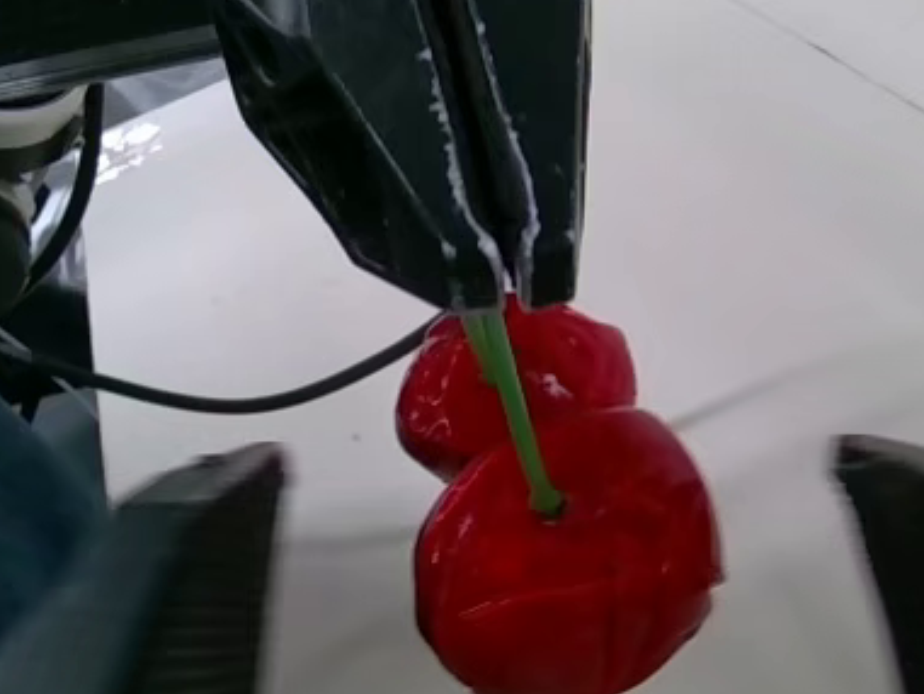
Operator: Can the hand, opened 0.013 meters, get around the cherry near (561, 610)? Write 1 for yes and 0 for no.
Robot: 0
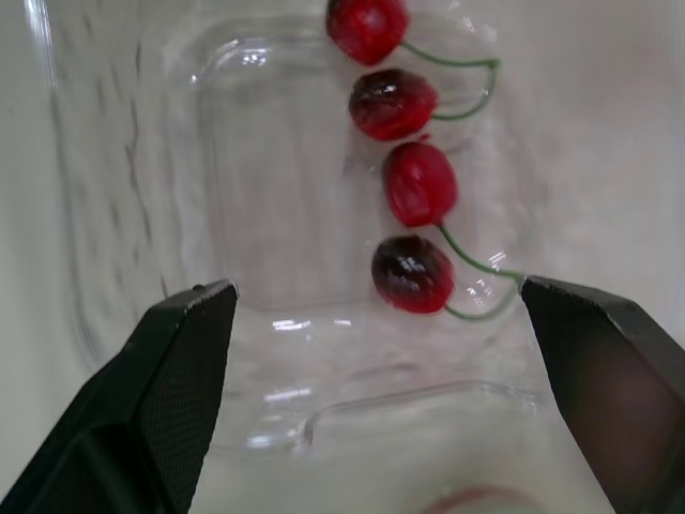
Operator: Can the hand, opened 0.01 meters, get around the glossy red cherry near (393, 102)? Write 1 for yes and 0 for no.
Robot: 0
